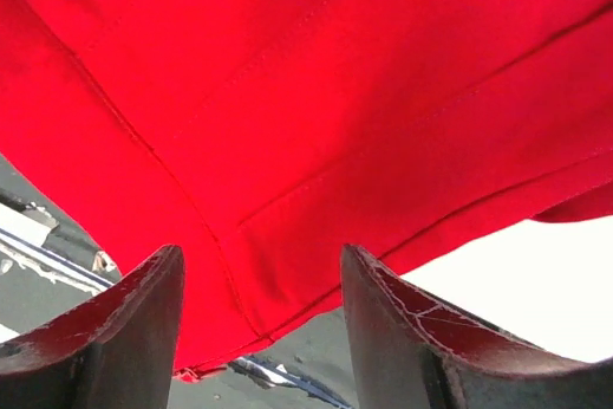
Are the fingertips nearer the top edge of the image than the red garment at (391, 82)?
No.
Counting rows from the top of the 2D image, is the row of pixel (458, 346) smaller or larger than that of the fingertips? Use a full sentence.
The row number is larger for pixel (458, 346).
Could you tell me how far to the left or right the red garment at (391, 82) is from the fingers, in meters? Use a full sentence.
Taken left-right from the claw, the red garment at (391, 82) is located 0.044 meters to the right.
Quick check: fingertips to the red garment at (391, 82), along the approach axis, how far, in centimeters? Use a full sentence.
The axial distance from the jaws to the red garment at (391, 82) is 5.5 centimeters.
